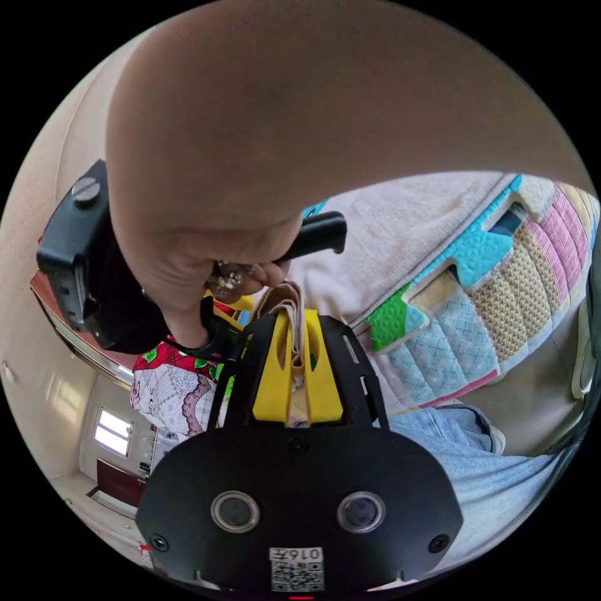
> What is the distance between the surface at (413, 392) and the surface at (455, 303), measured point to point? Round it.
around 0.10 m
> How far back from the lens is the surface at (413, 392)? Round it.
around 0.15 m
> What's the as-the-crow-flies distance from the surface at (367, 217) to the surface at (405, 359)? Round it.
around 0.20 m
> How far off is the surface at (405, 359) from whoever took this picture? Round it.
around 0.15 m
> Depth comparison between the surface at (349, 307) and the surface at (455, 303): which is farther?
the surface at (349, 307)
> Give the range difference of the surface at (367, 217) relative to the surface at (379, 444). Round it.
around 0.19 m
> How far does the camera sit from the surface at (441, 416)? Round it.
around 0.19 m
> In the actual world, the surface at (379, 444) is how far from the surface at (349, 307)? Round it.
around 0.15 m
